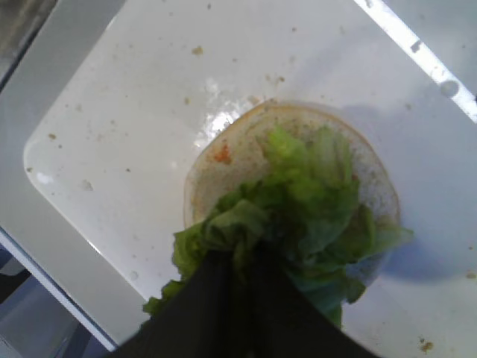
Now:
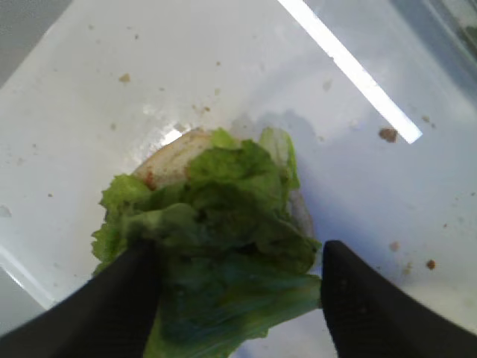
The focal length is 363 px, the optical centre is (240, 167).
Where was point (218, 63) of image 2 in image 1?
[293, 29]
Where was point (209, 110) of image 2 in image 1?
[283, 80]
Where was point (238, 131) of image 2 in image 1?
[315, 101]
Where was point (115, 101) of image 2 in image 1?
[188, 75]
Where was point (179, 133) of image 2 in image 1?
[253, 105]
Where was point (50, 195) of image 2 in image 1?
[128, 170]
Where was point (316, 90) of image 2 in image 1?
[403, 52]
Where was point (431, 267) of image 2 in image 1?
out of view
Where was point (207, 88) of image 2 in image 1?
[282, 56]
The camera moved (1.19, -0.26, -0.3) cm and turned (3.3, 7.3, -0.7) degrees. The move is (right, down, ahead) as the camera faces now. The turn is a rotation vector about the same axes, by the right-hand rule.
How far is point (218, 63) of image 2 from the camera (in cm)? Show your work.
Same point in image 1: (293, 29)
Lens distortion: small
Corrected for the turn = (293, 29) rotated by (-3.3, -7.3, 0.7) degrees = (247, 54)
Shift in x = 247 − 218 = 29 px
Pixels from centre = 247 − 240 = 7 px
Depth = (focal length × move right − pixels from centre × move ahead) / shift = (363 × 1.19 − 7 × (-0.3)) / 29 = (431.97 − (-2.1)) / 29 = 434.07 / 29 = 15.0 cm
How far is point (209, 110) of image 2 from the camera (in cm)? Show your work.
Same point in image 1: (283, 80)
Lens distortion: small
Corrected for the turn = (283, 80) rotated by (-3.3, -7.3, 0.7) degrees = (237, 103)
Shift in x = 237 − 209 = 28 px
Pixels from centre = 237 − 240 = -3 px
Depth = (focal length × move right − pixels from centre × move ahead) / shift = (363 × 1.19 − (-3) × (-0.3)) / 28 = (431.97 − 0.9) / 28 = 431.07 / 28 = 15.4 cm
